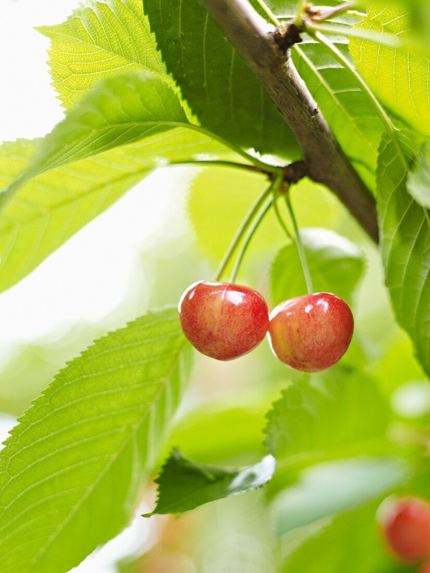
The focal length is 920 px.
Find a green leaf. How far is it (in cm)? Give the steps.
Pixel: (112, 119)
Endpoints: (32, 167), (172, 90)
Size in the image = sqrt((172 - 32)^2 + (167 - 90)^2) = 160 px
Actual size ≈ 3.7 cm
Depth = focal length * actual size / size in the image = 920 * 3.7 / 160 = 21.3 cm
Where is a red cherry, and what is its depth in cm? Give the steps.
Pixel: (223, 319)
Endpoints: (179, 307), (266, 331)
Size in the image = sqrt((266 - 179)^2 + (331 - 307)^2) = 90 px
Actual size ≈ 2.3 cm
Depth = focal length * actual size / size in the image = 920 * 2.3 / 90 = 23.5 cm
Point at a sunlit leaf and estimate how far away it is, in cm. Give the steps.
Pixel: (204, 483)
Endpoints: (159, 490), (274, 470)
Size in the image = sqrt((274 - 159)^2 + (490 - 470)^2) = 117 px
Actual size ≈ 3.2 cm
Depth = focal length * actual size / size in the image = 920 * 3.2 / 117 = 25.2 cm
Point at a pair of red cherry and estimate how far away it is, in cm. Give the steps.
Pixel: (251, 321)
Endpoints: (179, 312), (351, 336)
Size in the image = sqrt((351 - 179)^2 + (336 - 312)^2) = 174 px
Actual size ≈ 4.4 cm
Depth = focal length * actual size / size in the image = 920 * 4.4 / 174 = 23.3 cm
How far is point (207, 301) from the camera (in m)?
0.232
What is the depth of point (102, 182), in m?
0.275
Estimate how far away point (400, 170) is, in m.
0.227
